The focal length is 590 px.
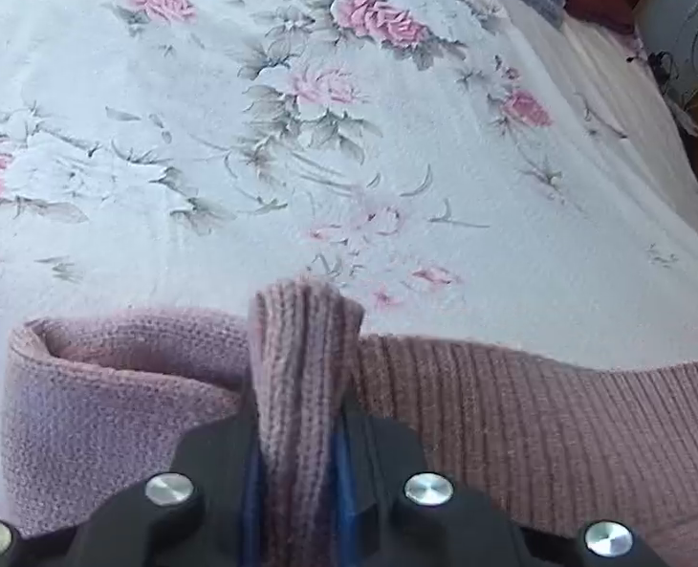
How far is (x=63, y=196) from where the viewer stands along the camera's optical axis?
326mm

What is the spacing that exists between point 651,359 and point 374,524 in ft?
1.652

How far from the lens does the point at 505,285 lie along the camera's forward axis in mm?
509

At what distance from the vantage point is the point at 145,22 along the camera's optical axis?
0.565m

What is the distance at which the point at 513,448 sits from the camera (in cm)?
18.4

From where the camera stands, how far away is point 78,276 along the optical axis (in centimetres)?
24.3

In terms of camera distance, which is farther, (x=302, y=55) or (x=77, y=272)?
(x=302, y=55)

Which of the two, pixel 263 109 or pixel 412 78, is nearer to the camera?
pixel 263 109

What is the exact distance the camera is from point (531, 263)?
0.550m

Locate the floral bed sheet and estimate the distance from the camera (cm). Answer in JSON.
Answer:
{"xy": [103, 145], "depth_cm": 40.8}

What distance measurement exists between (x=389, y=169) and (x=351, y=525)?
0.522 metres

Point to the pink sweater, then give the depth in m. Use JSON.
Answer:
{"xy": [629, 432], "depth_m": 0.206}

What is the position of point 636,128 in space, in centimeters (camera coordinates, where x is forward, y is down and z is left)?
(106.6, -30.2, -59.2)

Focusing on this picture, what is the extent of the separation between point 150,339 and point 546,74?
0.863 metres

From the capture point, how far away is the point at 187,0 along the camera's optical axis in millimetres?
625

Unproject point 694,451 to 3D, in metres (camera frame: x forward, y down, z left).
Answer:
(0.211, 0.073, -0.147)

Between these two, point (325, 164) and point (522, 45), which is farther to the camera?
point (522, 45)

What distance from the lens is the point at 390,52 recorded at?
716 mm

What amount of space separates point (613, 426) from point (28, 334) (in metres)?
0.202
